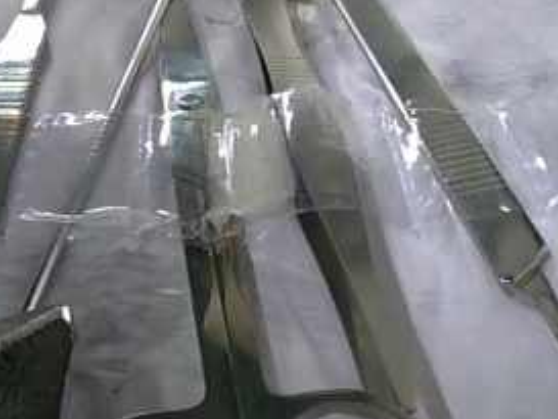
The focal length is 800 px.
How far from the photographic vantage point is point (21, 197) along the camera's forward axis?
0.121m

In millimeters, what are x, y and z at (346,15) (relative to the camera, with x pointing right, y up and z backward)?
(13, 37, -157)

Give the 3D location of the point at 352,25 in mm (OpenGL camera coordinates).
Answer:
(14, 34, -154)

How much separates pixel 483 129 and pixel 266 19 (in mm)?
49

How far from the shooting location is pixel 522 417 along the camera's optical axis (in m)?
0.093

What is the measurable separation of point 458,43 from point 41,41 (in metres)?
0.078

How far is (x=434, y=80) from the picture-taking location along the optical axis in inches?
5.55

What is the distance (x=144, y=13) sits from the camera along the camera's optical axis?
0.527 ft

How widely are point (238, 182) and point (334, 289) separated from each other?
0.99 inches

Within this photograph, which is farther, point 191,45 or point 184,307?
point 191,45

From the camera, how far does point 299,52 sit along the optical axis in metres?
0.147

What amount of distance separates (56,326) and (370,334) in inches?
1.53

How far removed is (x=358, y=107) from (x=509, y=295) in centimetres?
4.4

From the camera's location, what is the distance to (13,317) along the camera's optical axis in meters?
0.099

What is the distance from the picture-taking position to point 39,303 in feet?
0.349

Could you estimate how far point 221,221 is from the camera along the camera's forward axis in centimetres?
11.7

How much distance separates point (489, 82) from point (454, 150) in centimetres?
2.1

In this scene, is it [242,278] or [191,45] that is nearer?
[242,278]

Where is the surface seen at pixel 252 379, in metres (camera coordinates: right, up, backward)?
(-0.003, -0.021, -0.098)

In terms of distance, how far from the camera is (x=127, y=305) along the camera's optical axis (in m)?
0.106
